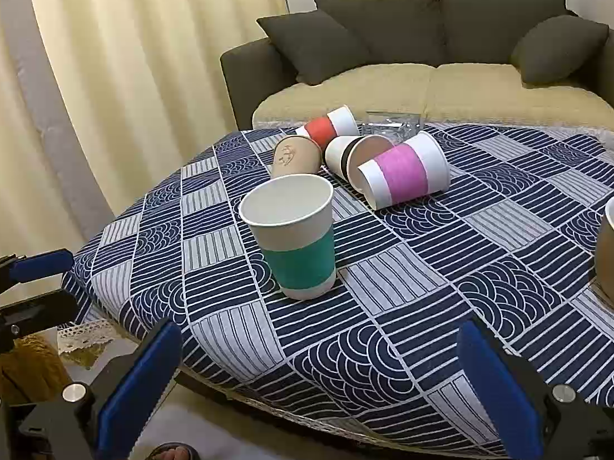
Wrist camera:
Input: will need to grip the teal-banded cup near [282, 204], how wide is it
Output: 6.1 centimeters
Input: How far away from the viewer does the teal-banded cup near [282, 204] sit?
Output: 27.2 centimeters
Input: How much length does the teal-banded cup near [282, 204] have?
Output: 10.5 centimeters
